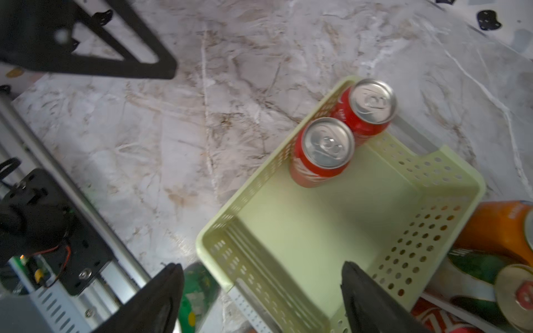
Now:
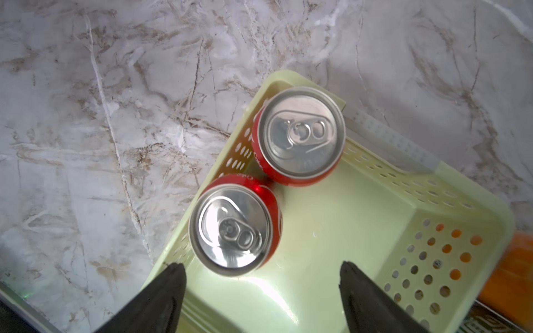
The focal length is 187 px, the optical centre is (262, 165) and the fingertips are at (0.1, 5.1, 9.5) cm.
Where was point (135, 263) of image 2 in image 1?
[201, 196]
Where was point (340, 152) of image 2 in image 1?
[391, 118]
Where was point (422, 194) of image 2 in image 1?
[427, 175]
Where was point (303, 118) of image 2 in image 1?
[374, 94]
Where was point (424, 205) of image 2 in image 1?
[426, 183]
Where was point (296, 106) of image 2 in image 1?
[370, 88]
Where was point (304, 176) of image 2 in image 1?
[372, 122]
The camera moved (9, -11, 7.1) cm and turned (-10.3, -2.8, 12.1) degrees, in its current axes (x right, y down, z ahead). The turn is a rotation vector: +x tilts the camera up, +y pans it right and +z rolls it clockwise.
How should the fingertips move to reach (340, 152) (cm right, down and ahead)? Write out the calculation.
Match in image 1: (391, 118)
Lens distortion: small
Without the rotation = (391, 118) rotated by (10.3, 2.8, -12.1) degrees = (398, 47)
Parallax in y = 47 − 152 = -105 px
Pixels from centre = 47 − 165 = -118 px
Depth = (focal length × move down − pixels from centre × move ahead) ÷ parallax = (187 × (-11) − (-118) × 7.1) ÷ (-105) = (-2057 − (-837.8)) ÷ (-105) = -1219.2 ÷ (-105) = 11.6 cm
Right of the camera = (x − centre x) × depth ÷ focal length = (340 − 262) × 11.6 ÷ 187 = 4.8 cm
Down from the camera = (y − centre y) × depth ÷ focal length = (152 − 165) × 11.6 ÷ 187 = -0.8 cm
Offset = (right, down, depth) − fingertips = (4.8, -0.8, 11.6) − (0.1, 5.1, 9.5) = (4.7, -5.9, 2.1) cm
Between the fingers? no
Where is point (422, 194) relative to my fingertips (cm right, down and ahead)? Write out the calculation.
Match in image 1: (427, 175)
Lens distortion: small
Without the rotation = (427, 175) rotated by (10.3, 2.8, -12.1) degrees = (443, 103)
Parallax in y = 103 − 194 = -91 px
Pixels from centre = 103 − 165 = -62 px
Depth = (focal length × move down − pixels from centre × move ahead) ÷ parallax = (187 × (-11) − (-62) × 7.1) ÷ (-91) = (-2057 − (-440.2)) ÷ (-91) = -1616.8 ÷ (-91) = 17.8 cm
Right of the camera ≈ 15.3 cm
Down from the camera ≈ 2.6 cm
Offset = (right, down, depth) − fingertips = (15.3, 2.6, 17.8) − (0.1, 5.1, 9.5) = (15.2, -2.5, 8.3) cm
Between the fingers? no
